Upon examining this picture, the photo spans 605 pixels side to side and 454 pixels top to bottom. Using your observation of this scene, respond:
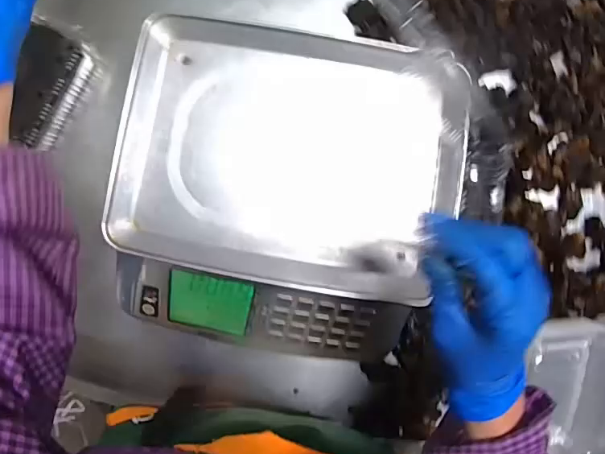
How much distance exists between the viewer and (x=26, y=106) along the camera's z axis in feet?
1.609

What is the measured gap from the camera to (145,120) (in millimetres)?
446

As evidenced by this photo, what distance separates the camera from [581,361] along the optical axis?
519 millimetres

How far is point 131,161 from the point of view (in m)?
0.447

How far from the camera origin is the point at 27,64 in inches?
19.28

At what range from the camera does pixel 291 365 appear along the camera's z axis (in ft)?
1.921

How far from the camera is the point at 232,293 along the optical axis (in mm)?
513

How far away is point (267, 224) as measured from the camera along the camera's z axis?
0.462 meters

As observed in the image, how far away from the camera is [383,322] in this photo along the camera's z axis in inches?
20.44
